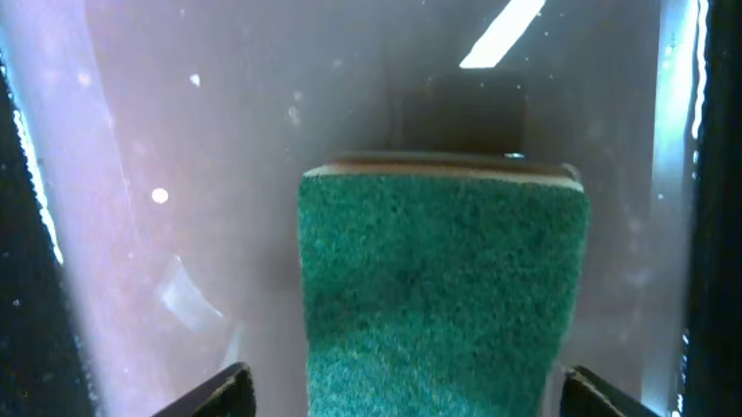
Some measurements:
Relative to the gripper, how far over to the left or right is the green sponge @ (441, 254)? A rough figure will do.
The left-right offset of the green sponge with respect to the end effector is 7 mm right.
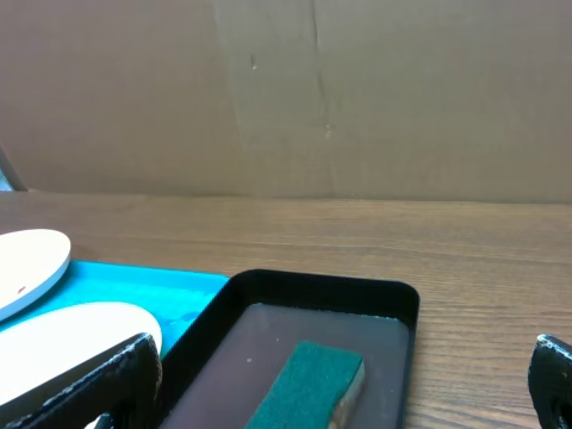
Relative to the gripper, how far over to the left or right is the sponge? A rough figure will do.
The left-right offset of the sponge with respect to the end effector is 23 mm left.
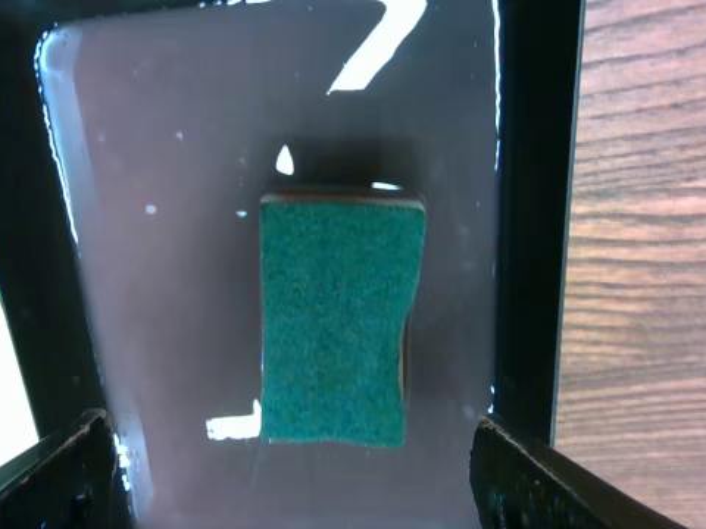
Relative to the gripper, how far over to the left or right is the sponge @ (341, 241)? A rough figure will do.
The left-right offset of the sponge with respect to the end effector is 17 mm right.
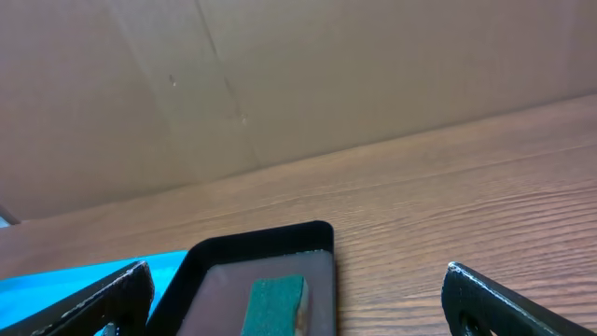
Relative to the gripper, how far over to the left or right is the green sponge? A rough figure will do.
The left-right offset of the green sponge with respect to the end effector is 19 mm left.
